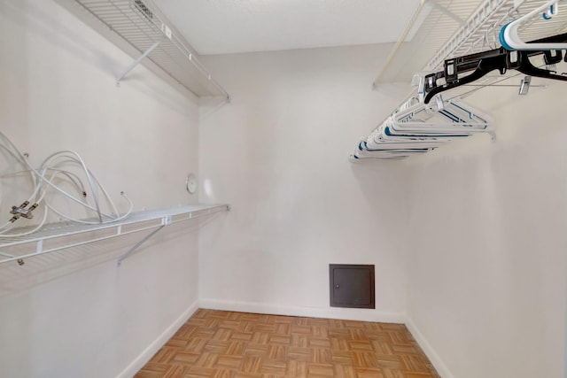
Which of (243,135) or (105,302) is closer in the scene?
(105,302)

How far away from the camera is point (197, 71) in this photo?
6.77ft

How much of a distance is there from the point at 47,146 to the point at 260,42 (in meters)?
1.98

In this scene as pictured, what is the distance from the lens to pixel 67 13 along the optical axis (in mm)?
1224

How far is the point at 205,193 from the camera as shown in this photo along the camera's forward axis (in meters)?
2.62

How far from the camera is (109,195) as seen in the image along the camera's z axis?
1.45 m

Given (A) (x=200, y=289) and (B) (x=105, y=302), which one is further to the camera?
(A) (x=200, y=289)

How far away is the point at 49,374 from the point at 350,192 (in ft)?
7.73

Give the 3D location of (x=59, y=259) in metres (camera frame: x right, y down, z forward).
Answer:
(-1.09, 0.34, 1.17)

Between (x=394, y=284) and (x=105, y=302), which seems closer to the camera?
(x=105, y=302)

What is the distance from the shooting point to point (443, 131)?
1137 mm

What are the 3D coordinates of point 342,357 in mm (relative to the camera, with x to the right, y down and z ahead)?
(462, 1321, 1886)

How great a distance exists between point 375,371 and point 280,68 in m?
2.79

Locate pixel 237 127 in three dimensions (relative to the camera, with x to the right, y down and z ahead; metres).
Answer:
(-0.49, -0.67, 2.59)

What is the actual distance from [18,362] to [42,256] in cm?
43

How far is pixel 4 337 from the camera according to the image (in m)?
0.96

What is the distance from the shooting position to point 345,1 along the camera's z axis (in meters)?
1.87

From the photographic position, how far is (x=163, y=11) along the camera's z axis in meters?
1.98

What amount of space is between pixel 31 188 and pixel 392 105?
2.70 meters

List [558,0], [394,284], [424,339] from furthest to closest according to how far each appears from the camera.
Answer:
[394,284], [424,339], [558,0]

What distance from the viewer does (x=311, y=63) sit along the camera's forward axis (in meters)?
2.48

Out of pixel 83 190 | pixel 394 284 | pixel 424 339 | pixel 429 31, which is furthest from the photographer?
pixel 394 284

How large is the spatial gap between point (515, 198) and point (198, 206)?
2.15m
